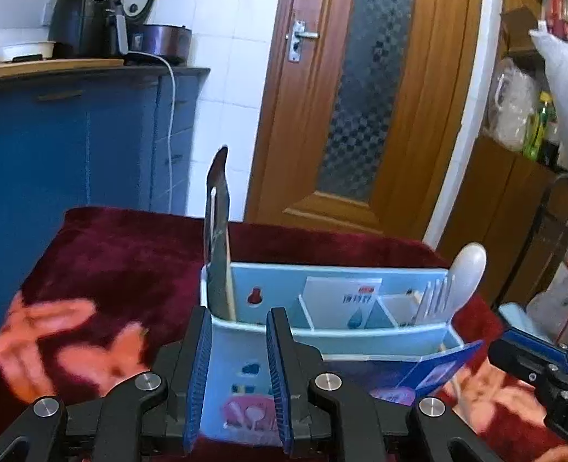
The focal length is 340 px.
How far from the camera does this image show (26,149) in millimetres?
515

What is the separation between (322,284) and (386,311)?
0.05 m

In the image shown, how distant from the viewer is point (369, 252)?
49.8cm

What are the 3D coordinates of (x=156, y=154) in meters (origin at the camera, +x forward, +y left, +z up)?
(1.136, 0.454, 0.277)

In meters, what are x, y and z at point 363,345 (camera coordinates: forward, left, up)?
(0.171, -0.043, -0.061)

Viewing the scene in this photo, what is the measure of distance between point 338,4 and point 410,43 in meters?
0.34

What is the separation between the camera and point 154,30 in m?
1.05

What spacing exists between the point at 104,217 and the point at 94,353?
241mm

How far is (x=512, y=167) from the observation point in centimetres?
89.9

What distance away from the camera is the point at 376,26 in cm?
117.4

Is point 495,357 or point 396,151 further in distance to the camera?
point 396,151

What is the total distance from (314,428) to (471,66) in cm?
156.9

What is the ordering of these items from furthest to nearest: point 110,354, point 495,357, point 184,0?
point 184,0 → point 110,354 → point 495,357

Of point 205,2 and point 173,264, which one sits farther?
point 205,2

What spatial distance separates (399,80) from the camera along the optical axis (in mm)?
1263

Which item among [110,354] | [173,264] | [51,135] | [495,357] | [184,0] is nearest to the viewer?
[495,357]

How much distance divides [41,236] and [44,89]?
33.4 cm

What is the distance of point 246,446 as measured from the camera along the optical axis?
19.8 centimetres

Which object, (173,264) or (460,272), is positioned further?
(173,264)

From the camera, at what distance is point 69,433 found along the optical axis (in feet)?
0.19

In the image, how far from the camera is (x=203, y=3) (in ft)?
3.96

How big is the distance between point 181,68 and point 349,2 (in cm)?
73.5

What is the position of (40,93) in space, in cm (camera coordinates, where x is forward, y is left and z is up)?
(50.2, 47.5, 27.8)
